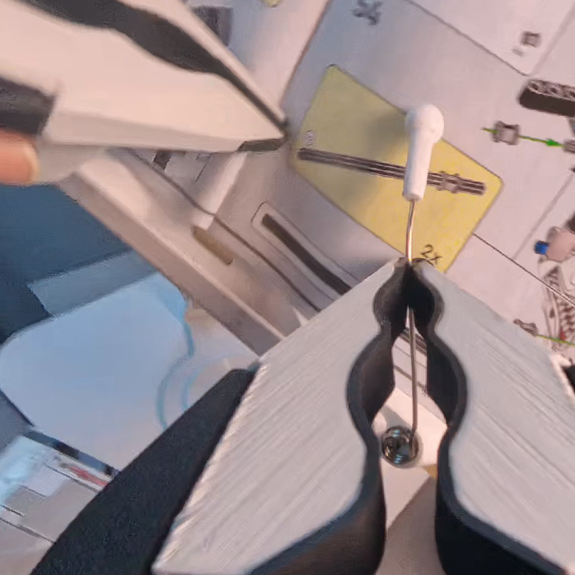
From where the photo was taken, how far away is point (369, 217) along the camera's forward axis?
0.154 m

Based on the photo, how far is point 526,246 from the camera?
0.420 feet

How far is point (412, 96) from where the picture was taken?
0.472 ft

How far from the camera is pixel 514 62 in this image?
128 millimetres

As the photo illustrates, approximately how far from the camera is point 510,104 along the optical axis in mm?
129

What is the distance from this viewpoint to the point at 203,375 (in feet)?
1.117

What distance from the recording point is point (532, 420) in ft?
0.250

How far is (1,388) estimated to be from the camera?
1.063ft
